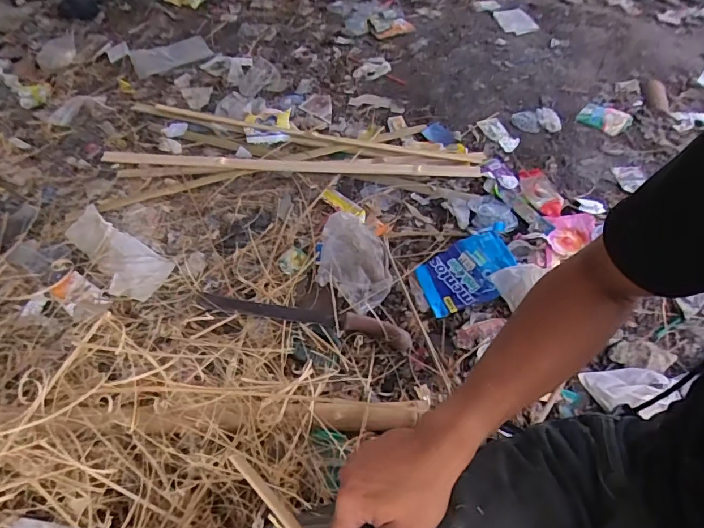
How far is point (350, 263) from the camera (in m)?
0.886
